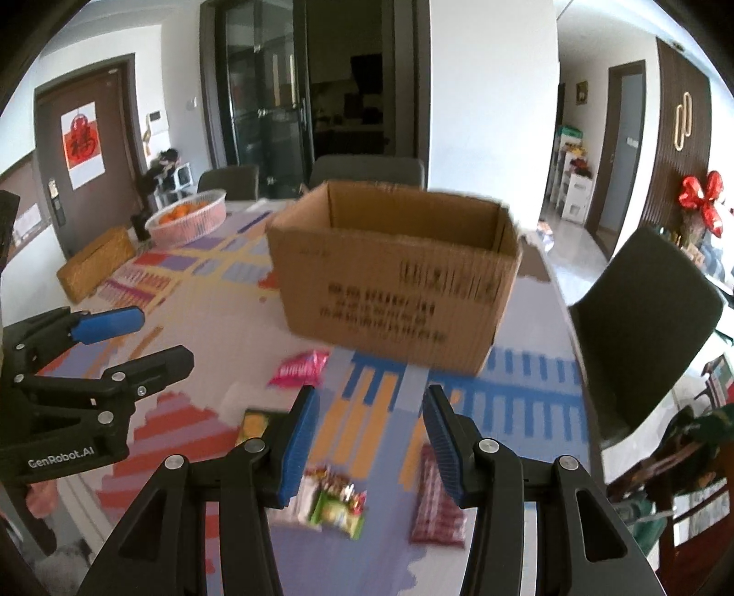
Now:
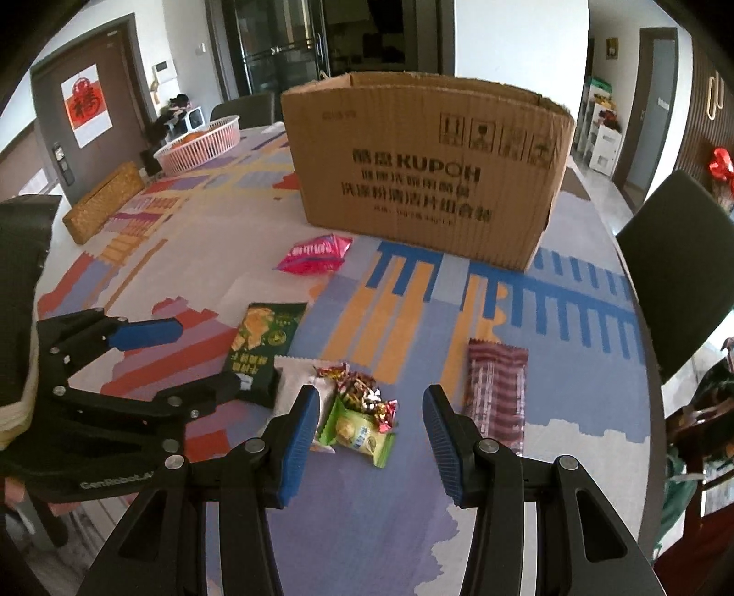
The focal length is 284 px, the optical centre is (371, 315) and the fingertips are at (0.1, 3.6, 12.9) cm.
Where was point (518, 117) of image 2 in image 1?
[466, 265]
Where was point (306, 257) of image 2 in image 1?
[292, 378]
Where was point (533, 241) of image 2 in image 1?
[482, 356]
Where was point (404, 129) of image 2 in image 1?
[371, 271]
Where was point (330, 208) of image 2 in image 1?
[309, 323]
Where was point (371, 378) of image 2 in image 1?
[347, 477]
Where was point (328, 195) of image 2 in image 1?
[307, 313]
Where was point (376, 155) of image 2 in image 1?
[348, 289]
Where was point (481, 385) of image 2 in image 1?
[432, 480]
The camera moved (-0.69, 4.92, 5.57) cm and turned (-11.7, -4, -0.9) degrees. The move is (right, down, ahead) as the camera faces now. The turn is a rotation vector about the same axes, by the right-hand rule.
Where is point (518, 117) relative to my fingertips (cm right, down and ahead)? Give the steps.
In image 1: (466, 265)
Lens distortion: too large to triangulate
Estimated depth ≈ 13.0 cm
Right of the camera ≈ 9.4 cm
Down from the camera ≈ -12.7 cm
From the fingertips = (right, down, depth) - fingertips = (9.4, -12.7, 13.0) - (0.1, 3.6, 12.9) = (9.3, -16.3, 0.1) cm
Between the fingers? no
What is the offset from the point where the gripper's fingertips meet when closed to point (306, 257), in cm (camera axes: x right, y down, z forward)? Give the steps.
In image 1: (292, 378)
Lens distortion: too large to triangulate
Estimated depth ≈ 21.1 cm
Right of the camera ≈ -5.0 cm
Down from the camera ≈ -4.5 cm
From the fingertips = (right, down, depth) - fingertips = (-5.0, -4.5, 21.1) - (0.1, 3.6, 12.9) = (-5.1, -8.1, 8.2) cm
Between the fingers? no
